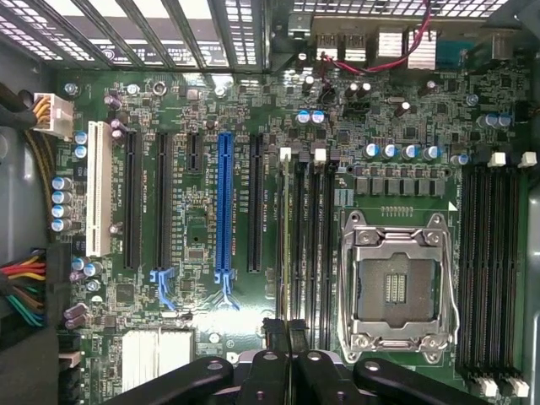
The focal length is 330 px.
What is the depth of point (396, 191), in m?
0.221
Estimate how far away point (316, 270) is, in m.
0.224
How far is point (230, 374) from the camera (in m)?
0.091
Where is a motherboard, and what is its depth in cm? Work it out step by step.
Position in the image: (237, 202)
Edge pixels: (58, 232), (525, 230)
Size in the image = √((525 − 58)² + (232 − 230)²) = 467 px
Real size ≈ 31.9 cm
Depth = focal length × real size ÷ size in the image = 330 × 31.9 ÷ 467 = 22.5 cm
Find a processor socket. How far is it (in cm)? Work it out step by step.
Position in the image: (396, 303)
Edge pixels: (397, 349), (399, 227)
Size in the image = √((399 − 397)² + (349 − 227)²) = 122 px
Real size ≈ 8.2 cm
Depth = focal length × real size ÷ size in the image = 330 × 8.2 ÷ 122 = 22.2 cm
